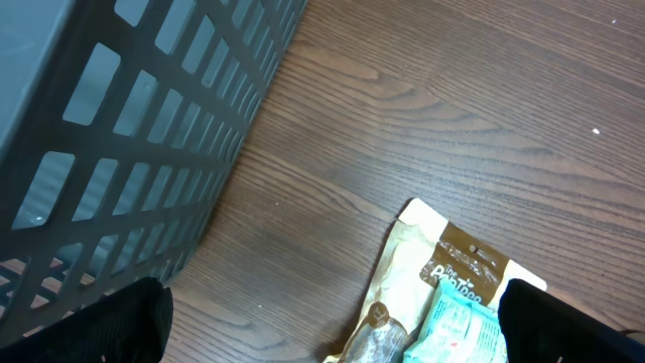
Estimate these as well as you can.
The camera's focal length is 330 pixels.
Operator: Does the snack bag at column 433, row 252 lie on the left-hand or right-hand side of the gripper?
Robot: right
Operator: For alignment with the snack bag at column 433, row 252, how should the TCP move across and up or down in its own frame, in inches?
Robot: right 4.1, down 4.8
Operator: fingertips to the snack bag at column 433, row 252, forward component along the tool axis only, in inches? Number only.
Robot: 7.0
